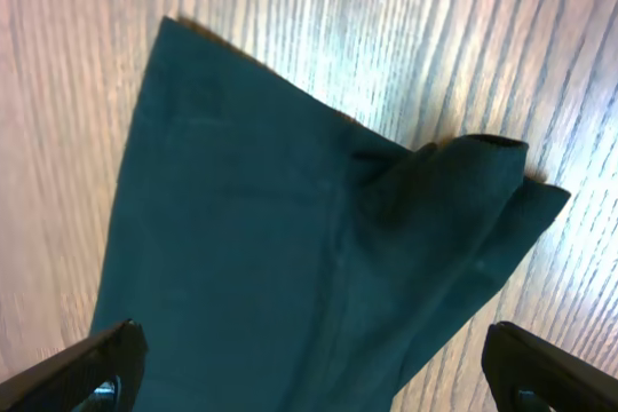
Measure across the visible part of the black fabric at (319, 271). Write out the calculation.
Real size ≈ 25.7 cm
Edges: (114, 200), (463, 322)
Size in pixels = sqrt((463 - 114)^2 + (322 - 200)^2) = 370 px
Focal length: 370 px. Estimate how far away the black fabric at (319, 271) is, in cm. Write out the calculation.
Distance = focal length * real size / size in pixels = 370 * 25.7 / 370 = 25.7 cm
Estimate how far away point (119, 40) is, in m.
0.236
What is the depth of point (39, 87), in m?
0.270
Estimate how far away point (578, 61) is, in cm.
16.4
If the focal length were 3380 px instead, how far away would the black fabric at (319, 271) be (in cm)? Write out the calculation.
Distance = focal length * real size / size in pixels = 3380 * 25.7 / 370 = 234.8 cm
